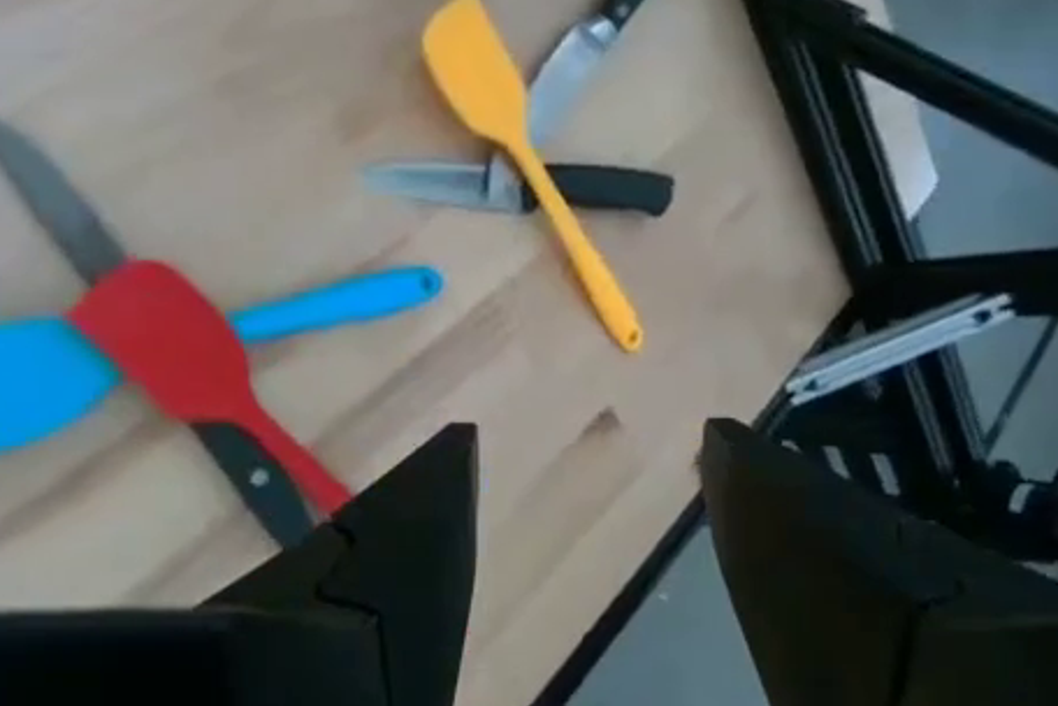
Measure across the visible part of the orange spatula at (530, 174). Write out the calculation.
True span: about 19.7 cm
Endpoints: (441, 9), (624, 348)
Apparent span = sqrt((624 - 441)^2 + (348 - 9)^2) = 385 px
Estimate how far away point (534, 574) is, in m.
0.382
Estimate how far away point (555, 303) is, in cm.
39.4
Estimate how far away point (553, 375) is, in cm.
39.2
